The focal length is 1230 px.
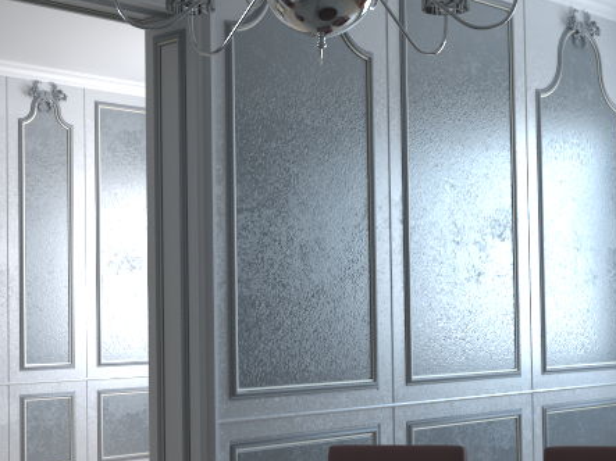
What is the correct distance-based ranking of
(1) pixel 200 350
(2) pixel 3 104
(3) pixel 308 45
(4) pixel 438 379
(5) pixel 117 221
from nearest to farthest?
(1) pixel 200 350, (3) pixel 308 45, (4) pixel 438 379, (2) pixel 3 104, (5) pixel 117 221

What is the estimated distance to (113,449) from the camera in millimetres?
8657

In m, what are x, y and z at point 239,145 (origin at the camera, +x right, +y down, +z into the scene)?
(-0.26, -0.33, 4.79)

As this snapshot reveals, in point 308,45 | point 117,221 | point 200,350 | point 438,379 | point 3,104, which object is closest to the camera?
point 200,350

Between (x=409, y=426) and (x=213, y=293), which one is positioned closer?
(x=213, y=293)

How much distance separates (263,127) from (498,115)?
1540 mm

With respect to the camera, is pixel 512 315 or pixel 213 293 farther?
pixel 512 315

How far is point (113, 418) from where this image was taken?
8.67 meters

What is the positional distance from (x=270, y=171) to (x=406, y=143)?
0.82 metres

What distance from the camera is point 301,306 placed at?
4.96 meters

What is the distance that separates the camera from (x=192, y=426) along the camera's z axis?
4618mm

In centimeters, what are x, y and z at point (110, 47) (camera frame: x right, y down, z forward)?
(-121, -113, 782)

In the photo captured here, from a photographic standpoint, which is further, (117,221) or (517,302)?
(117,221)

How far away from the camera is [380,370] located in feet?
17.2

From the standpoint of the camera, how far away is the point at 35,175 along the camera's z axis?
8381 millimetres

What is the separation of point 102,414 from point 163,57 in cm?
433

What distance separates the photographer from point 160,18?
4.73 meters

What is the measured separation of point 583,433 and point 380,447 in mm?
2680

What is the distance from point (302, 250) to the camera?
498cm

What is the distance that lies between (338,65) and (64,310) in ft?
12.8

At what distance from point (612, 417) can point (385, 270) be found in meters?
1.95

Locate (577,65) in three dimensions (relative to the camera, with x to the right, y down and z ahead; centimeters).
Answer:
(143, -87, 646)

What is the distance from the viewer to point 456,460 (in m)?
3.85
